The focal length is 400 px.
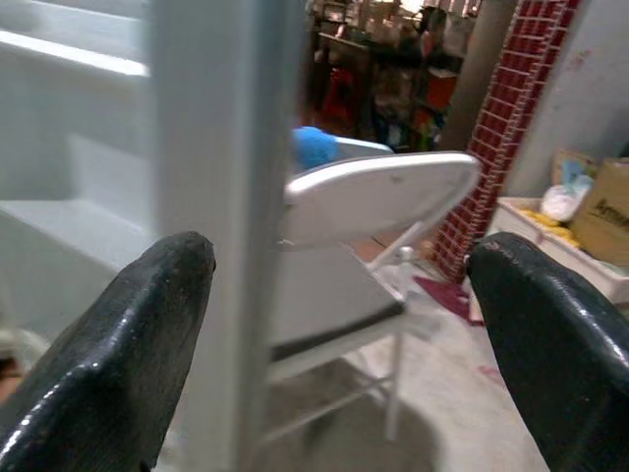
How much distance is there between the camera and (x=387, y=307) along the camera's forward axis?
834 mm

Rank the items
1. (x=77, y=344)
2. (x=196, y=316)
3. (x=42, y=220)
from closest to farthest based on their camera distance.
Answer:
(x=77, y=344) < (x=196, y=316) < (x=42, y=220)

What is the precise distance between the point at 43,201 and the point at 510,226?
4.486 feet

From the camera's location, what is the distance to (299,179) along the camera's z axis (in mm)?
437

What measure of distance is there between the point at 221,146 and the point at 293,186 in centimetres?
9.9

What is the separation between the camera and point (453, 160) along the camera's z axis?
569mm

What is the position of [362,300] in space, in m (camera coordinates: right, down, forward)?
(0.101, 0.145, 0.834)

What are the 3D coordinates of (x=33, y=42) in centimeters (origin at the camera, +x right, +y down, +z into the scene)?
(-24.7, -16.6, 34.7)

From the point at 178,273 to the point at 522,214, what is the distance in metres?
1.47

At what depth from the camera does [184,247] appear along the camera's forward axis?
3.43 inches

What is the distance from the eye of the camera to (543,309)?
0.238ft

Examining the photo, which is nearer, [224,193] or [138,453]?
[138,453]

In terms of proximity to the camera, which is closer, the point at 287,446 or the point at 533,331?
the point at 533,331

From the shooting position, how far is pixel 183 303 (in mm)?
80

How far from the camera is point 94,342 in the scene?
6.0 cm

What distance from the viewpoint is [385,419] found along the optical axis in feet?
3.34

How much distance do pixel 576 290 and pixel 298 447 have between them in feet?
3.25

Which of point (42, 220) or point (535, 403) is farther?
point (42, 220)

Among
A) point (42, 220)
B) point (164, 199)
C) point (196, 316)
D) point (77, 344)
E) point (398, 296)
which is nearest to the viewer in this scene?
point (77, 344)

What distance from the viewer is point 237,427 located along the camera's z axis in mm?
543

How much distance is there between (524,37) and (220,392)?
1357 millimetres

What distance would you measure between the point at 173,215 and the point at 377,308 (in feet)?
1.87

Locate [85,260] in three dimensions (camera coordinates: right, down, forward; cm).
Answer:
(-26.2, 3.3, 45.3)
